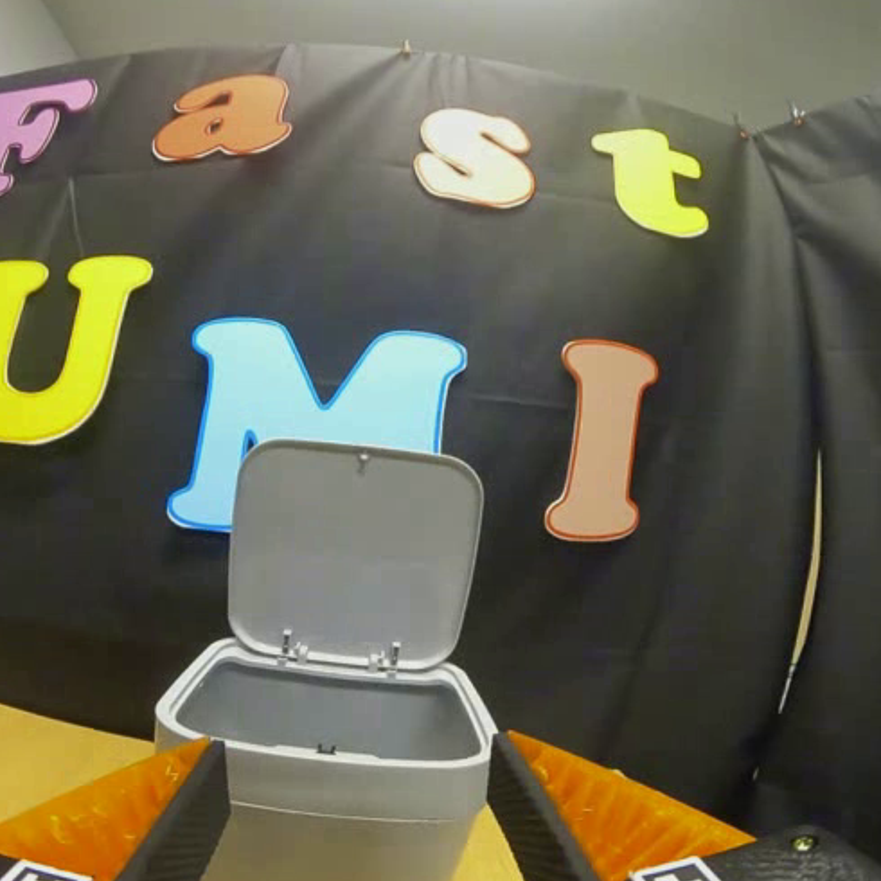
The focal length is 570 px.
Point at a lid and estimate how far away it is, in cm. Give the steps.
Location: (356, 516)
Edges: (231, 539), (472, 569)
Size in pixels = sqrt((472 - 231)^2 + (569 - 539)^2) = 243 px
Physical size: about 19.2 cm
Depth = focal length * physical size / size in pixels = 570 * 19.2 / 243 = 45.0 cm
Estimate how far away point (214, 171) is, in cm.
66.1
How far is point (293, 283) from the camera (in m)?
0.662
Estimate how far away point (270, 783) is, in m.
0.262
